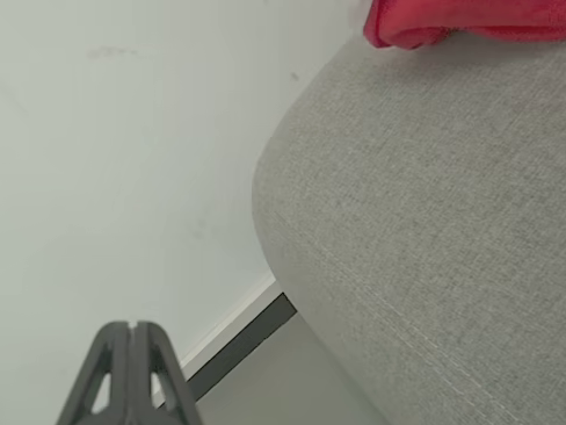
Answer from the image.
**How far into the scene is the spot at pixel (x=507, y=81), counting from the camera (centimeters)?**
29.5 cm.

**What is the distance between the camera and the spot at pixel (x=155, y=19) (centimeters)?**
62.6 cm.

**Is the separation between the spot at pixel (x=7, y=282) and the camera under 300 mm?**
No.

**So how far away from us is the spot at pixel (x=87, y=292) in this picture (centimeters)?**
69.4 cm.

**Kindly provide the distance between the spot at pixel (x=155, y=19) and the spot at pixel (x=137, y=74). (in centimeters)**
5.9 cm.

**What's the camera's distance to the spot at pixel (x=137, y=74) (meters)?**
0.635 m.

